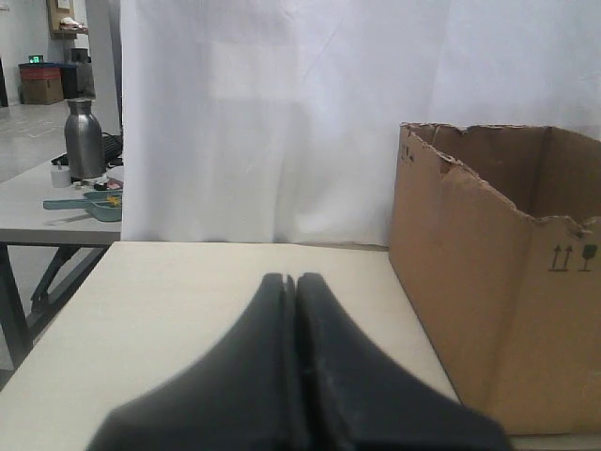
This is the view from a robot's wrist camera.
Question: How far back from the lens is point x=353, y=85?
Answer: Approximately 62.5 cm.

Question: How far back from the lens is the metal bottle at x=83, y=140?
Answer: Approximately 102.7 cm.

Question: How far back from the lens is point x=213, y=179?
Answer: Approximately 67.1 cm.

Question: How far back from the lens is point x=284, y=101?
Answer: Approximately 63.0 cm.

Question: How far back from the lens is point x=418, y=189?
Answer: Approximately 53.2 cm.

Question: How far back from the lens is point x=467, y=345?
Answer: Approximately 40.8 cm.

